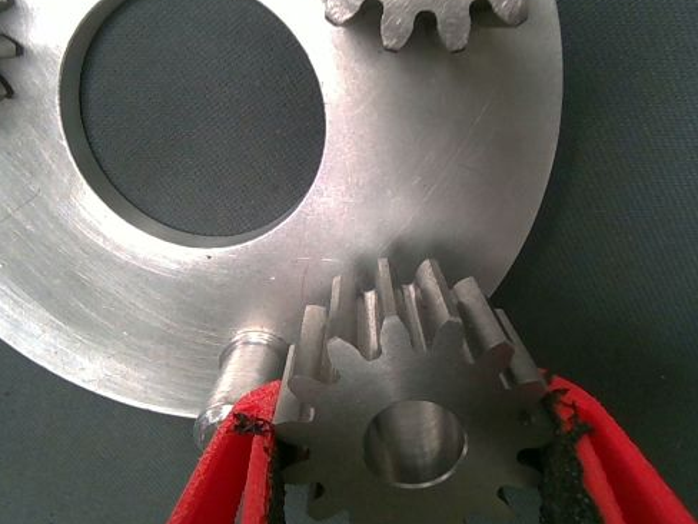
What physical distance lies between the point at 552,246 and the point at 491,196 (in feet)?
0.065

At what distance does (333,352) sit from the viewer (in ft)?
0.248

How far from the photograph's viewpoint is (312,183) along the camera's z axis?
0.373 ft

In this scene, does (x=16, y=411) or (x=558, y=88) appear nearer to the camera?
(x=558, y=88)

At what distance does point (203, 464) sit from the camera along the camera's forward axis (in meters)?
0.073

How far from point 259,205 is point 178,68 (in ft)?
0.102

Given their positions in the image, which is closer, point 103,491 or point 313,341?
point 313,341

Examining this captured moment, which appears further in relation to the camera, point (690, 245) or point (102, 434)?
point (102, 434)

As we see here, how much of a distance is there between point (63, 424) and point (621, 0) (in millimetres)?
161

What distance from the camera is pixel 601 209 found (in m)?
0.113

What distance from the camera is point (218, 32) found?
4.06 inches

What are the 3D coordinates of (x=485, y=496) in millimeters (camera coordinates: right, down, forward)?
(21, 35, 84)

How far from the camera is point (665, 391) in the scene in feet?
0.436

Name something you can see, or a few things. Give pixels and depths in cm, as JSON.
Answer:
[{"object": "plate", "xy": [29, 211], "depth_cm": 11.4}]

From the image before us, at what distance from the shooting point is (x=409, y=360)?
0.246ft

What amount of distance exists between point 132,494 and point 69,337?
2.16 inches

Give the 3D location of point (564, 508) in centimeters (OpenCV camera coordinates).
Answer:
(2.9, 3.4, 7.4)

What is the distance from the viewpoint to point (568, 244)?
0.117 metres
